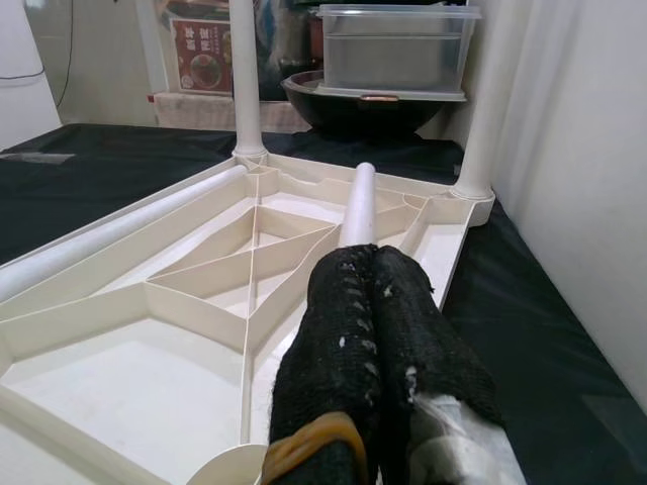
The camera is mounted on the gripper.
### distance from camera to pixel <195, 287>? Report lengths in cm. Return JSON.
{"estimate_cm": 33.6}

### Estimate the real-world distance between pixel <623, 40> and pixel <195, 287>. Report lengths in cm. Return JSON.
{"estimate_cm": 40.3}

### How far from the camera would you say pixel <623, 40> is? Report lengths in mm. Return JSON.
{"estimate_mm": 333}

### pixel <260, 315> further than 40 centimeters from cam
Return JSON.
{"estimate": false}

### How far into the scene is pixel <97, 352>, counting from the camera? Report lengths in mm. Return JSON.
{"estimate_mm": 292}

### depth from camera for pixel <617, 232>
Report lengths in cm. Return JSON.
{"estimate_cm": 32.6}

